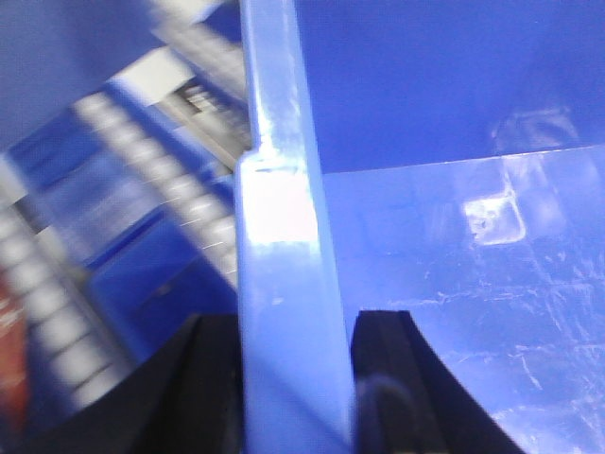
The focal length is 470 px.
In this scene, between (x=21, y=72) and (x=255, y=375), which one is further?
(x=21, y=72)

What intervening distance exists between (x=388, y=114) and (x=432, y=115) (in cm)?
2.9

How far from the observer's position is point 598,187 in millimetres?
311

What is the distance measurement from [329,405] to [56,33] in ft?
1.625

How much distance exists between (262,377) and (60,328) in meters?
0.384

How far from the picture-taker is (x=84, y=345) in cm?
40.6

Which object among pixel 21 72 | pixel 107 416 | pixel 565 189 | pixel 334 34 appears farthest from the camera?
pixel 21 72

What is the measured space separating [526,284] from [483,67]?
0.135 metres

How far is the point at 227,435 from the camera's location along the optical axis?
0.251 feet

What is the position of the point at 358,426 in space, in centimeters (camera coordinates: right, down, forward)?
(1.2, 4.1, 8.7)

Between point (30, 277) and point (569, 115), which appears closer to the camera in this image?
point (569, 115)

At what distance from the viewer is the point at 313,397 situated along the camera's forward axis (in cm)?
8.9

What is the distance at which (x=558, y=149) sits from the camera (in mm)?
340

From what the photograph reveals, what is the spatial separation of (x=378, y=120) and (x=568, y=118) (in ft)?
0.453

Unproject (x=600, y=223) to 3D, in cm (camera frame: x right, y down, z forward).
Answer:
(18.4, 1.0, 28.0)

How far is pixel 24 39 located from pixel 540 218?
1.545 ft

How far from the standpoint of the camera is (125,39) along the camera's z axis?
525mm

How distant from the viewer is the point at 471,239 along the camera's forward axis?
0.306 metres

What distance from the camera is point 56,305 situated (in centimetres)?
42.6

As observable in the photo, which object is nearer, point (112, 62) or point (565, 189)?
point (565, 189)

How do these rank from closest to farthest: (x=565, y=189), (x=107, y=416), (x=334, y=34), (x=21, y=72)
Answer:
1. (x=107, y=416)
2. (x=334, y=34)
3. (x=565, y=189)
4. (x=21, y=72)

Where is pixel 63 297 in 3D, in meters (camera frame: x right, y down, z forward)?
(-0.210, 0.084, 0.433)

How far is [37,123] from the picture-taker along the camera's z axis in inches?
19.95
